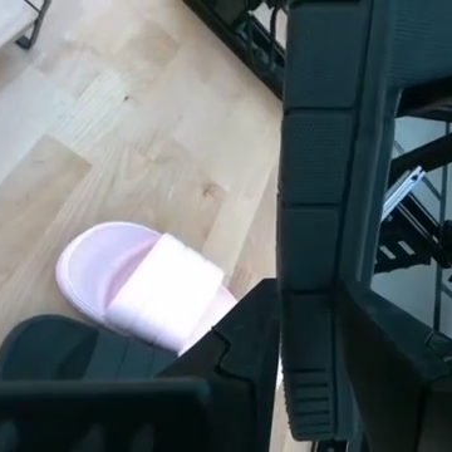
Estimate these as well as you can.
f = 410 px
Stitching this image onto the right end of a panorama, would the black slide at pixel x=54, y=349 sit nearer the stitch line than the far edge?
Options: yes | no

yes

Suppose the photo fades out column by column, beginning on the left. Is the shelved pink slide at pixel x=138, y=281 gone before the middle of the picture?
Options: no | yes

yes

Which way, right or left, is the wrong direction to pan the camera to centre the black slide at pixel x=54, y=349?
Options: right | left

right

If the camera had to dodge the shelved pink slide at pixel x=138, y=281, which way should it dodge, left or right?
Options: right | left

right

